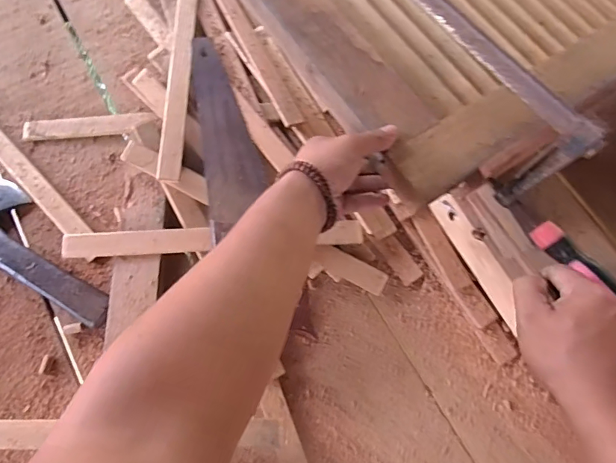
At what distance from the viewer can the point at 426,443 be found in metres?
0.584

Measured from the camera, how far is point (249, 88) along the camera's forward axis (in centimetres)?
67.1

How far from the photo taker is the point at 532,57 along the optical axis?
52.2 cm

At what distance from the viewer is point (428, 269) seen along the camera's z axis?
2.095ft

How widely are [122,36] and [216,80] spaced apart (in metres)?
0.203

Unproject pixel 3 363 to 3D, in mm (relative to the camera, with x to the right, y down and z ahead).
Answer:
(-404, 174, 563)

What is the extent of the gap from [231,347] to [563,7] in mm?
555

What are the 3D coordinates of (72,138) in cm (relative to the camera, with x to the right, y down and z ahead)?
(-36.3, -14.2, 65.1)

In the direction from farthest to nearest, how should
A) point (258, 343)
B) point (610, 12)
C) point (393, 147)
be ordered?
point (610, 12)
point (393, 147)
point (258, 343)

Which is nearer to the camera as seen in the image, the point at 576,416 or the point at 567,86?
the point at 576,416

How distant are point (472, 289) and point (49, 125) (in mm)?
653

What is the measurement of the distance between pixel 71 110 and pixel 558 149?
0.653 meters

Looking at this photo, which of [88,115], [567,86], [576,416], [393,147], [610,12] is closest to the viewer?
[576,416]

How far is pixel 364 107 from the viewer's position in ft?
1.520

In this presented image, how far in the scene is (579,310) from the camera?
36.6cm

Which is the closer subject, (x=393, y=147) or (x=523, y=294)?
(x=523, y=294)

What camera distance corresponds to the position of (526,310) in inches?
15.27

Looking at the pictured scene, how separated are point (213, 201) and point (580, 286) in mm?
404

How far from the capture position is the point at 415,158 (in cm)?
44.6

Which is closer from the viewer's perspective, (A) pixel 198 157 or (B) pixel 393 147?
(B) pixel 393 147

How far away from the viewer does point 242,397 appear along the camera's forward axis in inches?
10.26

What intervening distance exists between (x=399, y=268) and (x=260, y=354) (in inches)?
15.13

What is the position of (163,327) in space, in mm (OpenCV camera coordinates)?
(-84, 55, 252)
